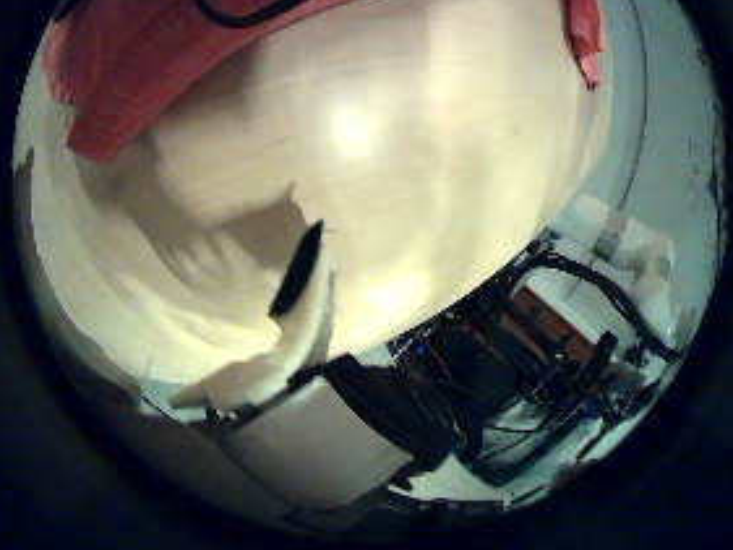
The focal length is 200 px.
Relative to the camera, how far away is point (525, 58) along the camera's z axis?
0.137 ft

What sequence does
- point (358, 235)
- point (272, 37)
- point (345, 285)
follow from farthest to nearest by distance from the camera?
point (345, 285)
point (358, 235)
point (272, 37)

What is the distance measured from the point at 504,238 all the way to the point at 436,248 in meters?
0.090

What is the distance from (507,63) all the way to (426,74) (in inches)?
2.30

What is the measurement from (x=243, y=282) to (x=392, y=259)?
7.3cm

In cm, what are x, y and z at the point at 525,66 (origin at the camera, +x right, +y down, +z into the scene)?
(9.6, -10.2, 4.6)

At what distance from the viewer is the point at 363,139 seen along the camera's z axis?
0.182 ft

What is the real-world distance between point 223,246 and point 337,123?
64 millimetres

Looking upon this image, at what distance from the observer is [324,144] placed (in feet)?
0.173

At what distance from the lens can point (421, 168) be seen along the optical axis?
0.237 feet

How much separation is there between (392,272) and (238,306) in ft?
0.273

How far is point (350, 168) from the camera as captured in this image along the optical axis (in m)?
0.062

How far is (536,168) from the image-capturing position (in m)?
0.111

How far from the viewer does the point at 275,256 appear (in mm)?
80

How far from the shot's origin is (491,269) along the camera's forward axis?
18.8 cm

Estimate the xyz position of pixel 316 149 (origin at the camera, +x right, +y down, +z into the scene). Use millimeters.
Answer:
(-17, -38, 53)

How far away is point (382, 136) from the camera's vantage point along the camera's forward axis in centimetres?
5.7

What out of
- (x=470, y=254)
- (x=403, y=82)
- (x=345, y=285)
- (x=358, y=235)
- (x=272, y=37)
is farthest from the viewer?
(x=470, y=254)

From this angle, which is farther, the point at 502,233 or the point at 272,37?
the point at 502,233

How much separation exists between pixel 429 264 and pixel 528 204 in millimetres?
117

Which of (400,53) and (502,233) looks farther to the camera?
(502,233)

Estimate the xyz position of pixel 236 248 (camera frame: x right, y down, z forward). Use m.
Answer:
(-0.051, -0.006, 0.071)

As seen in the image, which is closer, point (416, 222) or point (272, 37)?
point (272, 37)
